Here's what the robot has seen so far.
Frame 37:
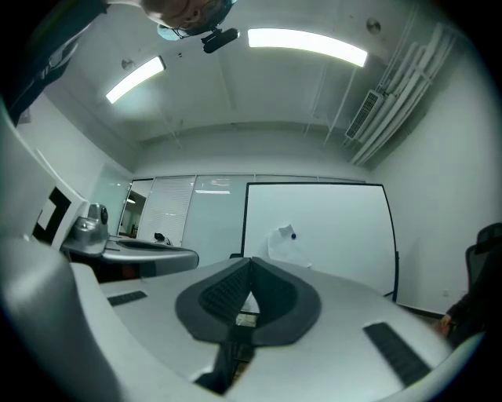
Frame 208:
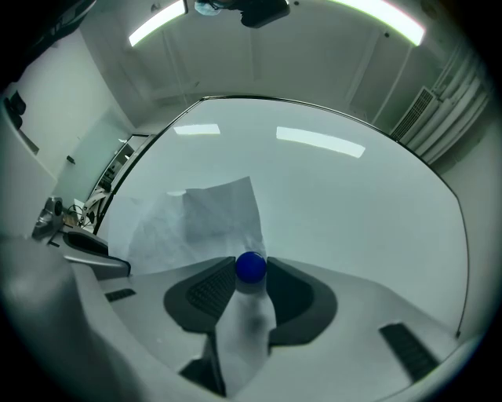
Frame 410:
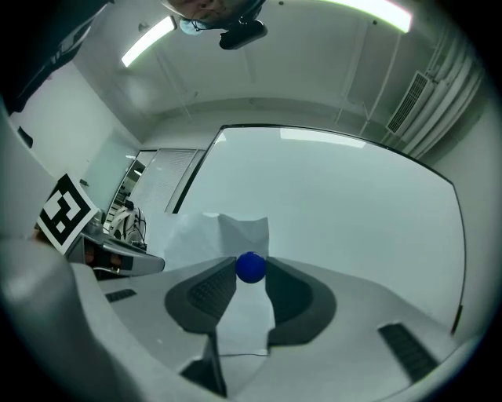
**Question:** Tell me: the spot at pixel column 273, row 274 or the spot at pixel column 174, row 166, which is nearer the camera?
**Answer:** The spot at pixel column 273, row 274.

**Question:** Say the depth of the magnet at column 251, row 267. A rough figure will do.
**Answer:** Approx. 0.1 metres.

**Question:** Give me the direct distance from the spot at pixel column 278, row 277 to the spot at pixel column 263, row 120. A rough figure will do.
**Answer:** Approx. 2.2 metres.

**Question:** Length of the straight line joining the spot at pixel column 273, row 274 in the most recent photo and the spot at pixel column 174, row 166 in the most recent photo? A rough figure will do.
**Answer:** Approx. 2.1 metres.

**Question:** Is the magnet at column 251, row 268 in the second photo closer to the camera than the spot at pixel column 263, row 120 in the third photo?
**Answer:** Yes.

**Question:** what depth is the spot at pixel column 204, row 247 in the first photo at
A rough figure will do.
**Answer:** Approx. 1.6 metres.

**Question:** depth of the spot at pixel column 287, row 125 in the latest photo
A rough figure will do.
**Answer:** Approx. 0.4 metres.

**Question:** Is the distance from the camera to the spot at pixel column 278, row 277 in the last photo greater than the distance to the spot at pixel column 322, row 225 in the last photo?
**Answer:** No.

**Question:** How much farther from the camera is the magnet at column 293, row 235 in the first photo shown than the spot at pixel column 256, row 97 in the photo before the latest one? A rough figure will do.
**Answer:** 0.4 metres.

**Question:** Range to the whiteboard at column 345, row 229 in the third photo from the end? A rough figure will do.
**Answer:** Approx. 0.6 metres.

